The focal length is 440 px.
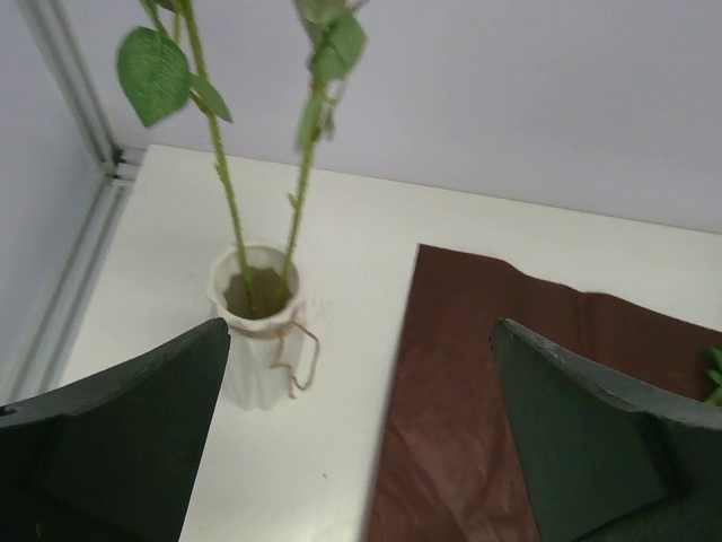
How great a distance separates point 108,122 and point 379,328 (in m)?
0.470

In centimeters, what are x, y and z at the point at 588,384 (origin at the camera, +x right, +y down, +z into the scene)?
(4.7, 2.1, 8.9)

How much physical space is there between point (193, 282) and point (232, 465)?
0.229 metres

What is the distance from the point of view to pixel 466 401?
0.540 meters

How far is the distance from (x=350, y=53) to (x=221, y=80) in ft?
1.354

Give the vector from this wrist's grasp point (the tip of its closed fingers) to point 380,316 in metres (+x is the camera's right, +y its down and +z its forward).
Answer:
(0.034, 0.030, 0.435)

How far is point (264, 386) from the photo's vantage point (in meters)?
0.411

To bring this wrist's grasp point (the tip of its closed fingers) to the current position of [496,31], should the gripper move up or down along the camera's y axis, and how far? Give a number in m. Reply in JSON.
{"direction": "up", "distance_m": 0.292}

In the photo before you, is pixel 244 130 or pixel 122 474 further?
pixel 244 130

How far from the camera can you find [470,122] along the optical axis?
0.596 m

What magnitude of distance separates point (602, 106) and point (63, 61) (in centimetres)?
65.2

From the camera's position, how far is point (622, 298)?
26.29 inches

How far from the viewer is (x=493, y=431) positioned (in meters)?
0.527

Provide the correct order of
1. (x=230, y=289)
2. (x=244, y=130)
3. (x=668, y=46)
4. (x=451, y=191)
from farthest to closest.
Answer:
1. (x=451, y=191)
2. (x=244, y=130)
3. (x=668, y=46)
4. (x=230, y=289)

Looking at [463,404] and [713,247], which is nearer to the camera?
[463,404]

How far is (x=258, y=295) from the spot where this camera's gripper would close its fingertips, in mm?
217

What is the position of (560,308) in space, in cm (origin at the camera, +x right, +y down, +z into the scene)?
(29.4, 4.1, 63.3)

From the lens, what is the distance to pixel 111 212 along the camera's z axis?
0.617 meters

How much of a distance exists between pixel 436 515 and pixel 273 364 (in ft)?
0.871

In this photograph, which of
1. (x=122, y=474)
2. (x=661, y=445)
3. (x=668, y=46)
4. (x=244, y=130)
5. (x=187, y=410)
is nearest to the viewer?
(x=661, y=445)

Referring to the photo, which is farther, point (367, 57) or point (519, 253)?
point (519, 253)

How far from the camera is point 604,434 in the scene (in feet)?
0.264

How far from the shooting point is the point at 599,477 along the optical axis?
0.271 feet

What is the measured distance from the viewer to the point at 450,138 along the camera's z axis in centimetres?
62.1

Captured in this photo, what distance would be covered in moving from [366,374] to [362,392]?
23 millimetres

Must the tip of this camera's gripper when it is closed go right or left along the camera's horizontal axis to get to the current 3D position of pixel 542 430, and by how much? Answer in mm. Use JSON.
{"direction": "right", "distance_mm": 48}

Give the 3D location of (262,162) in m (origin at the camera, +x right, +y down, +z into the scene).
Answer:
(-0.142, -0.180, 0.676)
